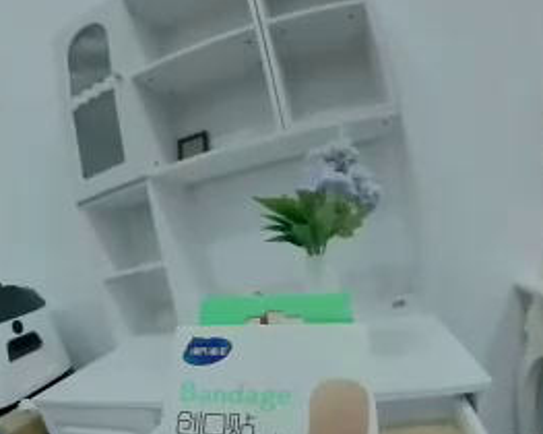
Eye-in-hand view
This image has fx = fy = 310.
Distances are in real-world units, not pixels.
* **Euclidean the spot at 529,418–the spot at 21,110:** 256.2 cm
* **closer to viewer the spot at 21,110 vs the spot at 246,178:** the spot at 246,178
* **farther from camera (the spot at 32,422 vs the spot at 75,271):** the spot at 75,271
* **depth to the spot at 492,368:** 87.6 cm
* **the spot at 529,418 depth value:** 75.6 cm
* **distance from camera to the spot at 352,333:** 9.3 cm
